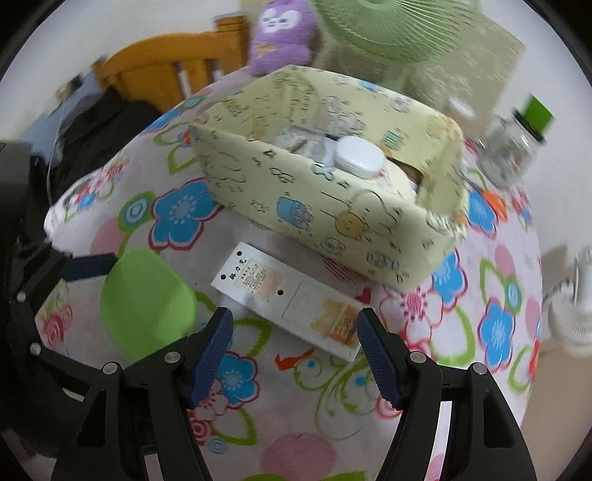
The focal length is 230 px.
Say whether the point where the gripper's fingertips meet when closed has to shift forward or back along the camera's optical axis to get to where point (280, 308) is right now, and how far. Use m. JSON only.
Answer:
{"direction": "forward", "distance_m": 0.030}

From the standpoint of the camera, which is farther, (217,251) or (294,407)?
(217,251)

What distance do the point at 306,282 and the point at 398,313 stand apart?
0.288 feet

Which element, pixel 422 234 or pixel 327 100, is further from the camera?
pixel 327 100

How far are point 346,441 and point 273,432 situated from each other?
2.29 inches

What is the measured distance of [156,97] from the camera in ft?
1.984

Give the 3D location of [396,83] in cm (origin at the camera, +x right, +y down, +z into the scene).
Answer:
(16.5, -27.4, 26.5)

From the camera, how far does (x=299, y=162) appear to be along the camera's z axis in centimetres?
11.6

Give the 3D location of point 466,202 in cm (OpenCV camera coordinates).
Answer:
(10.8, -3.2, 11.1)

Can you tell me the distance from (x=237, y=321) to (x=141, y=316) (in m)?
0.076

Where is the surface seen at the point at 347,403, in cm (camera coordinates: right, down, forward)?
(4.1, 11.7, 14.6)

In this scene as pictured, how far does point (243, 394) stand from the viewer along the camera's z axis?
147 millimetres

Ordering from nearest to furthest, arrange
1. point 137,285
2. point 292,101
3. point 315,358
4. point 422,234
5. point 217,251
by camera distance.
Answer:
point 422,234 → point 137,285 → point 315,358 → point 217,251 → point 292,101

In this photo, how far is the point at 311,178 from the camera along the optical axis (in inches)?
4.74

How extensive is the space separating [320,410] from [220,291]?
12.1 cm

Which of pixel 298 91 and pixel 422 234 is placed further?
pixel 298 91

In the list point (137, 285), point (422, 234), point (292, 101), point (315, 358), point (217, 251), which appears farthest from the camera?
point (292, 101)

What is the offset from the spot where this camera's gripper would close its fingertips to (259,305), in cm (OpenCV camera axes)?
(-2.6, 0.1, 3.1)

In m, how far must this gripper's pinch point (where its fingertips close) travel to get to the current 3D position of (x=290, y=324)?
0.029

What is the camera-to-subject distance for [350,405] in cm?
14.6

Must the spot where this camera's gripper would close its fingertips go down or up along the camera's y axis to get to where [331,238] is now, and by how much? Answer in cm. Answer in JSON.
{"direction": "up", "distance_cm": 4.7}

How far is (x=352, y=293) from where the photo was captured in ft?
0.608

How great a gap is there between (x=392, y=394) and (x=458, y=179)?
14.5 centimetres

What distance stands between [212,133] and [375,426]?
24.9cm

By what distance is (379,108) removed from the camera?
0.187 m

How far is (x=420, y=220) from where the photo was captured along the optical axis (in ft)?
0.341

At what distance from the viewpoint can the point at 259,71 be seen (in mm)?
355
